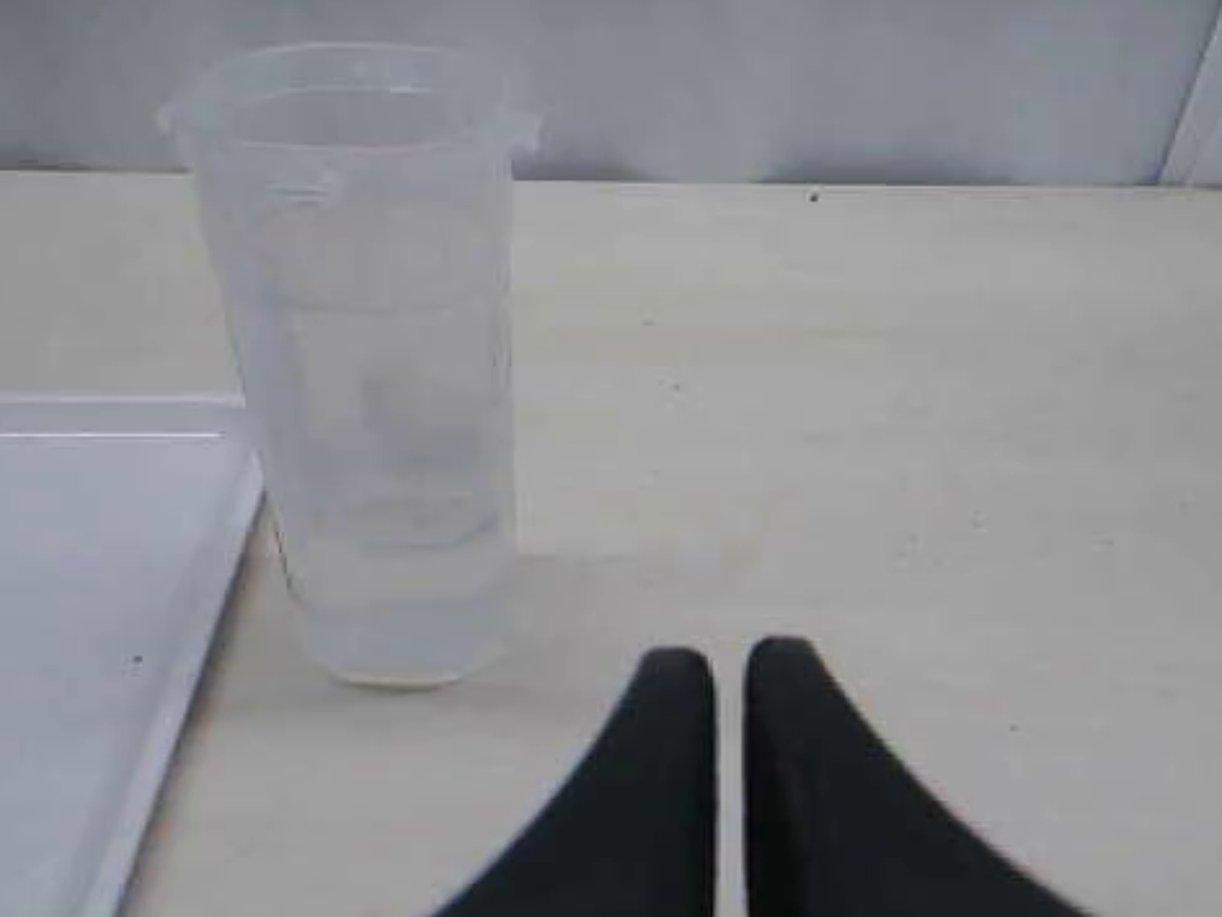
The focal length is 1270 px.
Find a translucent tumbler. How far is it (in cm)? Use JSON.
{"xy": [350, 166], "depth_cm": 28.6}
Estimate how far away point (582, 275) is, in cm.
62.8
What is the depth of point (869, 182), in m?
0.737
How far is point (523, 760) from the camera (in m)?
0.368
